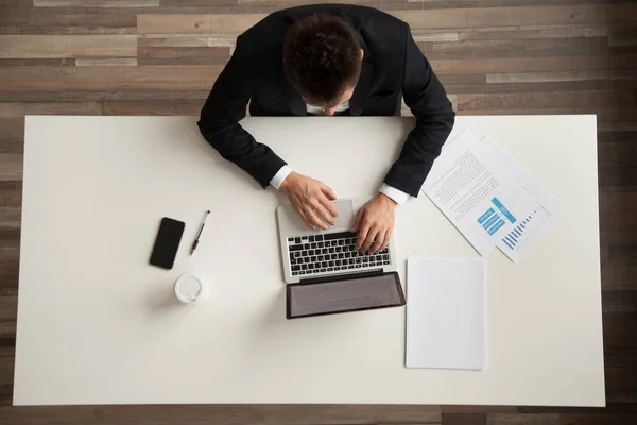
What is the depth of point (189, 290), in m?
1.289
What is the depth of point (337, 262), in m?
1.312
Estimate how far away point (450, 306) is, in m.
1.301
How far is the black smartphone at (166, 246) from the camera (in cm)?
132.9
